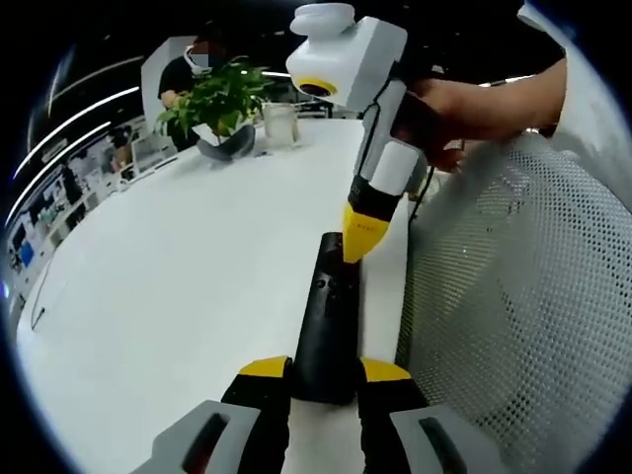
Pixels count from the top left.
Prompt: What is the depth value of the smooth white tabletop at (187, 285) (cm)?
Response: Around 17.3 centimetres.

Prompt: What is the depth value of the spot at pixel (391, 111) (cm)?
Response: Around 9.4 centimetres.

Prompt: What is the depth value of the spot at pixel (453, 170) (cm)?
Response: Around 15.0 centimetres.

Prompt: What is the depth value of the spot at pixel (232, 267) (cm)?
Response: Around 19.3 centimetres.

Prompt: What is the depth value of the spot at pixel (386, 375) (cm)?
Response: Around 8.3 centimetres.

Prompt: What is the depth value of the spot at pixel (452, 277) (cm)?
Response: Around 14.0 centimetres.

